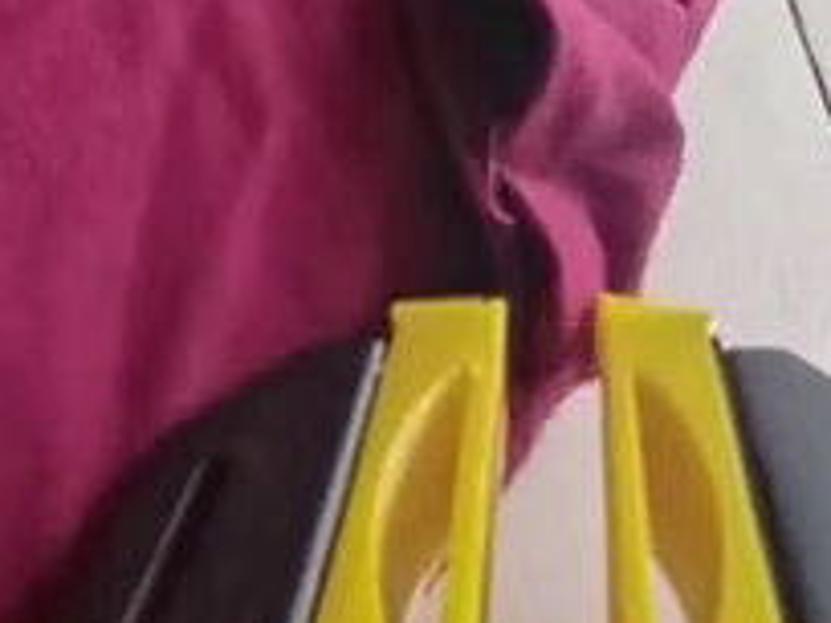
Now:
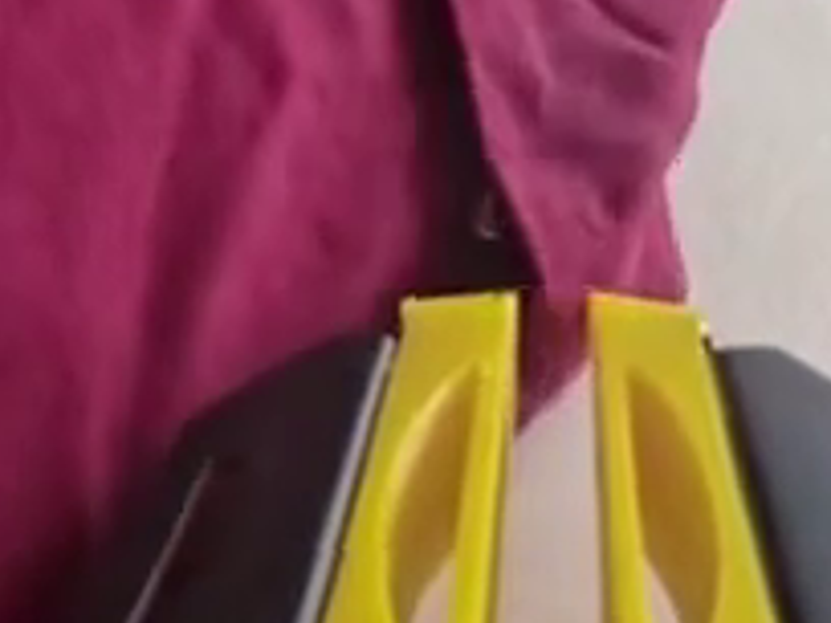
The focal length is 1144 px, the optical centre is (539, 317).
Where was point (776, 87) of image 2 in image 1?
[718, 131]
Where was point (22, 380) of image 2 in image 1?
out of view
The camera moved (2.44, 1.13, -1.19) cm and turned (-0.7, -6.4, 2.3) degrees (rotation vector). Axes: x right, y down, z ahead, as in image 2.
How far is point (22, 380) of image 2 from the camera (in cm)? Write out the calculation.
Match in image 1: out of view, so can't triangulate
Depth by eye ≈ 19.4 cm
